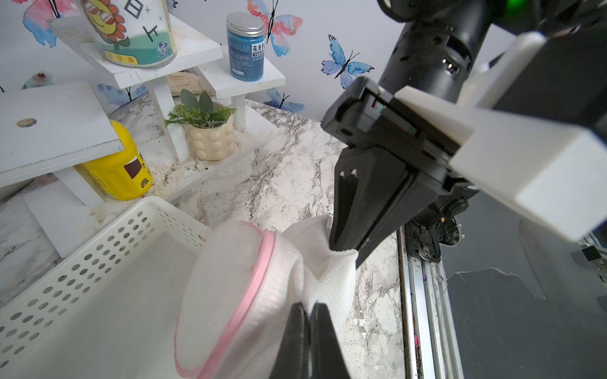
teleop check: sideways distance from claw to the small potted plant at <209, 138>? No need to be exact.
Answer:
left: 0.19 m
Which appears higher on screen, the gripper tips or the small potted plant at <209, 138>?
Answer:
the small potted plant at <209, 138>
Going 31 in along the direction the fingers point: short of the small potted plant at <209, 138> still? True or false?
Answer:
false
